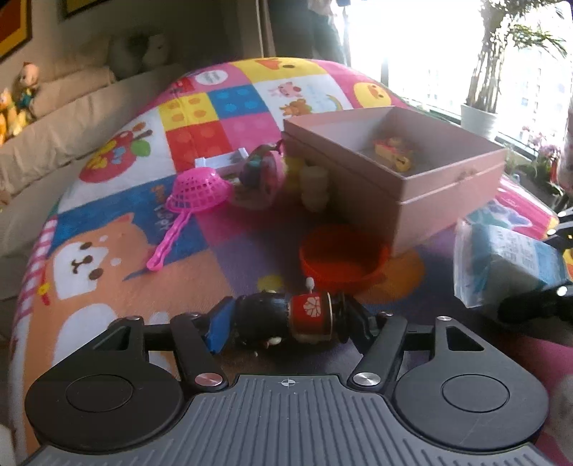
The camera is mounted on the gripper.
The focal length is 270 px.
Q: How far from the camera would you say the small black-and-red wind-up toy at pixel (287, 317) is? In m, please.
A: 0.129 m
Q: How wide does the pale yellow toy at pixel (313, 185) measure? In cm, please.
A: 2.6 cm
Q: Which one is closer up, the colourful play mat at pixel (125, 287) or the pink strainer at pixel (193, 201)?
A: The colourful play mat
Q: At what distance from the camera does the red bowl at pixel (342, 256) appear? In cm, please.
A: 20.3 cm
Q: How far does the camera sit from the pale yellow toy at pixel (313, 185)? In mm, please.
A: 239 mm
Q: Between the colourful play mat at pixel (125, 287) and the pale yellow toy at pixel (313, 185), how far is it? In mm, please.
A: 188 mm
